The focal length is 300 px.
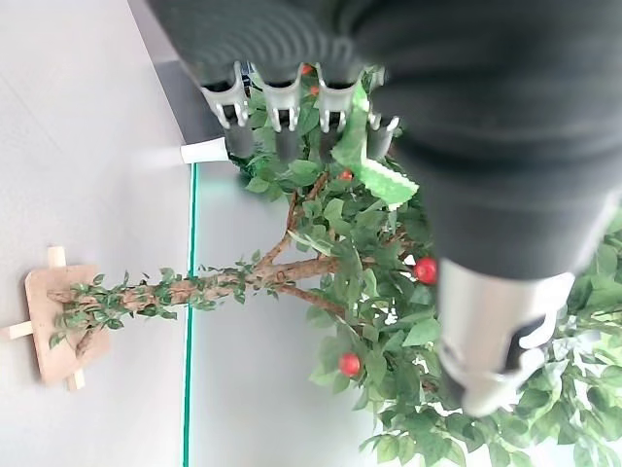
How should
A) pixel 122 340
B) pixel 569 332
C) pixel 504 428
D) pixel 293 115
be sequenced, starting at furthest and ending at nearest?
pixel 122 340, pixel 504 428, pixel 569 332, pixel 293 115

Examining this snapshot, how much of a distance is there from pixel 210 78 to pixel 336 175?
409 millimetres

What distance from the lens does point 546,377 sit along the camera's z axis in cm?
38.5

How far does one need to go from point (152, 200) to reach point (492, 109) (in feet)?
3.547

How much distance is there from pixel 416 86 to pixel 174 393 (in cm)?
102.4

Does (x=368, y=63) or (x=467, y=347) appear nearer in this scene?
(x=368, y=63)

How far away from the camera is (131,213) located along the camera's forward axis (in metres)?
0.832

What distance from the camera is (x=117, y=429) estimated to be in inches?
24.34

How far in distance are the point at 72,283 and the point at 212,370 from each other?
20.80 inches

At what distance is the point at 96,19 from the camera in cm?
82.9

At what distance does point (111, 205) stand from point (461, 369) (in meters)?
0.844

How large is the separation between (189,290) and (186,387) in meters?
0.555

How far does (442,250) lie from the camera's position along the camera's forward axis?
0.098 m

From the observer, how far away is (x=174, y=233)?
1116mm

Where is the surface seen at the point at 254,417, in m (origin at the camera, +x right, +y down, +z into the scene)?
(-0.180, 0.472, 0.874)

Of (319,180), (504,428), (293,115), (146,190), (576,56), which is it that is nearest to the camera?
(576,56)

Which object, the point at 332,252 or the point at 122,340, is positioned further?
the point at 122,340

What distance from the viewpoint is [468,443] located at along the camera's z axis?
1.390ft

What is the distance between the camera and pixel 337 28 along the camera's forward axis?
77mm

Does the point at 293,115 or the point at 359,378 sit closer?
the point at 293,115

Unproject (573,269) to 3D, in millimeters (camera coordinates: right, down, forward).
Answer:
(76, 5, 90)

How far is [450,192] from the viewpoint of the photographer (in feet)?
0.280

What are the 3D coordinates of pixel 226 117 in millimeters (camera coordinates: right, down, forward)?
(-48, -71, 162)
